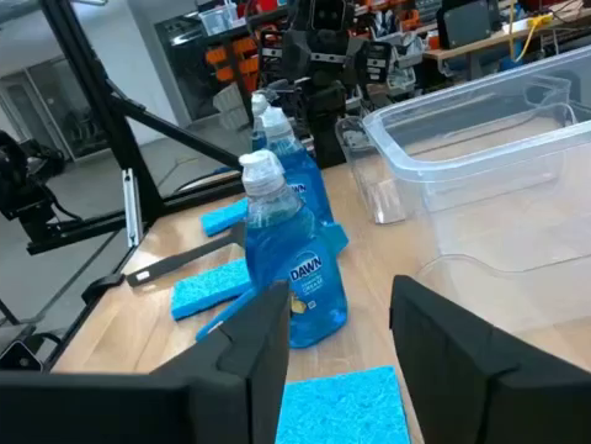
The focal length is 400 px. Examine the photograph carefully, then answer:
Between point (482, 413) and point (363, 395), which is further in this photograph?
point (363, 395)

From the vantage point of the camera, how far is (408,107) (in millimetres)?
366

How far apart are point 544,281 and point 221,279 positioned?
271 millimetres

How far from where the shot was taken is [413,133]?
0.376m

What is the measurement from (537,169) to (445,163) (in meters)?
0.053

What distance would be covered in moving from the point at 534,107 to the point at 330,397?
323 mm

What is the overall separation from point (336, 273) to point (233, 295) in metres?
0.122

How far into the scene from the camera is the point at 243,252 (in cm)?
44.8

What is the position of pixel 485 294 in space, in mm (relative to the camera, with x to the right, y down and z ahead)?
(130, 49, 269)

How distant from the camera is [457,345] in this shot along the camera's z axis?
0.068 metres

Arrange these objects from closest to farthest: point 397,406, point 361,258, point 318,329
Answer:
point 397,406
point 318,329
point 361,258

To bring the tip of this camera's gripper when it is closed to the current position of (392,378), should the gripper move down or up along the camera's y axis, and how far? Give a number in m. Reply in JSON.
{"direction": "down", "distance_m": 0.076}

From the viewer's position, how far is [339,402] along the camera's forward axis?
23.6 centimetres

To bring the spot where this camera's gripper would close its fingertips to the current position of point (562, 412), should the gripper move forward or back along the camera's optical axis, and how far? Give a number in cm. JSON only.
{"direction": "back", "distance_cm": 6.4}

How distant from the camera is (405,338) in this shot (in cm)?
9.2

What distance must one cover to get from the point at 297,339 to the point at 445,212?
5.41 inches

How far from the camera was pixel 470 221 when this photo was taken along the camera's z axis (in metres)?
0.240

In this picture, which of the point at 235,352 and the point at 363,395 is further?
the point at 363,395

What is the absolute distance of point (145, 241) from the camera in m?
0.527

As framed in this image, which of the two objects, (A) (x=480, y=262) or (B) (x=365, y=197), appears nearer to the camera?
(A) (x=480, y=262)

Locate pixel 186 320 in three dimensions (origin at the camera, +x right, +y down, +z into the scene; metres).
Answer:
(-0.098, 0.088, 0.359)

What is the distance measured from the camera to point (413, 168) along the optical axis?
230mm

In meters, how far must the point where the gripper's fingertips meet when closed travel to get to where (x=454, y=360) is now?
0.043

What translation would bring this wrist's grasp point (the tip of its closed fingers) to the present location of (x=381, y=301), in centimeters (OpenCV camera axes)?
(5.6, 4.3, 20.5)

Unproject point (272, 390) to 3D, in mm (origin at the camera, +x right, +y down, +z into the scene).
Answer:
(-4, 33, 77)

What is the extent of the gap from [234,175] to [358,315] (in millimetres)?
406

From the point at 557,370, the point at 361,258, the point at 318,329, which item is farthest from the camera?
the point at 361,258
